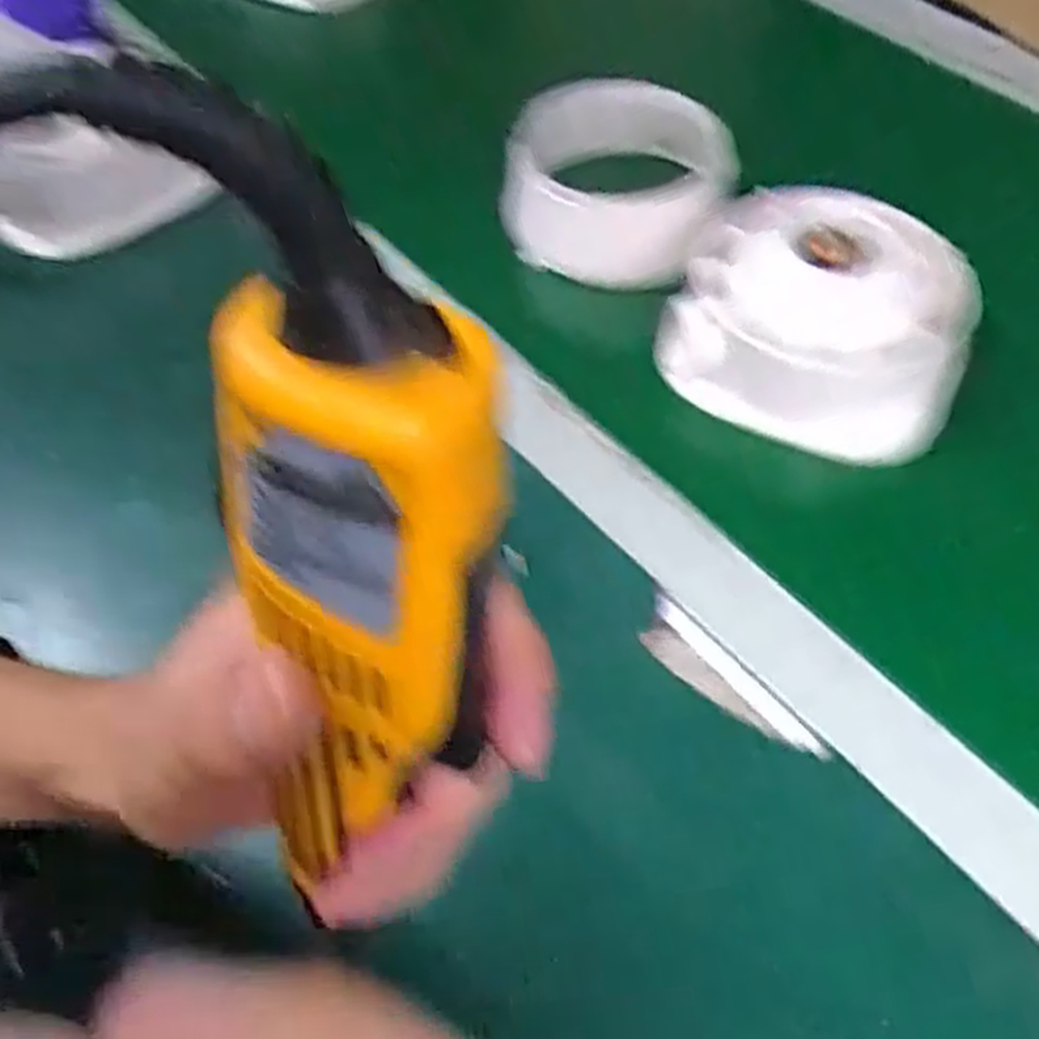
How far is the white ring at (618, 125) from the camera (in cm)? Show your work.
Endpoints: (502, 180), (738, 180)
Actual size: about 13.7 cm
Size in pixels = 738 - 502 = 236 px
Focal length: about 1010 px
Depth = focal length * actual size / size in pixels = 1010 * 13.7 / 236 = 58.6 cm
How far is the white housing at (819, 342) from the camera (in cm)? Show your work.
Endpoints: (686, 268), (965, 373)
Actual size: about 14.9 cm
Size in pixels = sqrt((965 - 686)^2 + (373 - 268)^2) = 298 px
Depth = focal length * actual size / size in pixels = 1010 * 14.9 / 298 = 50.5 cm
